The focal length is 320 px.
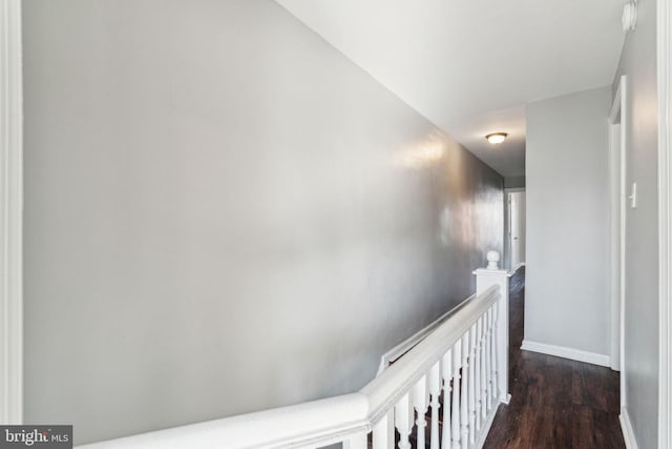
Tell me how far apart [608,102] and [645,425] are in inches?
96.5

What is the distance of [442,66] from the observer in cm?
238

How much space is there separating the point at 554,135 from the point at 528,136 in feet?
0.69

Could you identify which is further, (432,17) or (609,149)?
(609,149)

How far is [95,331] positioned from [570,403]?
8.69 ft

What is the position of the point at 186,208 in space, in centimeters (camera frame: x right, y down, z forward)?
(-58, -6, 125)

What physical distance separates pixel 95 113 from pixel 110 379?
2.78 feet

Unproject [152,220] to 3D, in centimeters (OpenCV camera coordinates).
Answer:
(-66, -2, 115)

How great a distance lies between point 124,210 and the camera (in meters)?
1.07

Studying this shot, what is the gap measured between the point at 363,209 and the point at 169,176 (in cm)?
143

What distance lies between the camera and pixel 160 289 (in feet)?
3.81

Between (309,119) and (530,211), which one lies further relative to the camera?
(530,211)

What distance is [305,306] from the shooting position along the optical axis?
5.90 feet

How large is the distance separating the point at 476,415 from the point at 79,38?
2.24 metres

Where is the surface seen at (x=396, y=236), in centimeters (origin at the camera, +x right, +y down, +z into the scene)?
(53, 10, 283)

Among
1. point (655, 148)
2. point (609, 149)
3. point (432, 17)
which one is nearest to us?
point (655, 148)

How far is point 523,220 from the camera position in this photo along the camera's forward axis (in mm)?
9227

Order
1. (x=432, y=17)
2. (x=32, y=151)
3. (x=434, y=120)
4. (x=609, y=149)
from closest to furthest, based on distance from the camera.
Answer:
(x=32, y=151) → (x=432, y=17) → (x=609, y=149) → (x=434, y=120)

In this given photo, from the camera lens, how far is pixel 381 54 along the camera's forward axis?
2.18 meters

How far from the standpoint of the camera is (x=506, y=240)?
7.77 meters

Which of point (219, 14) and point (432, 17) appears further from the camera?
point (432, 17)

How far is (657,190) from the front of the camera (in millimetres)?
1150

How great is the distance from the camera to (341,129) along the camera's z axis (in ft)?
7.02
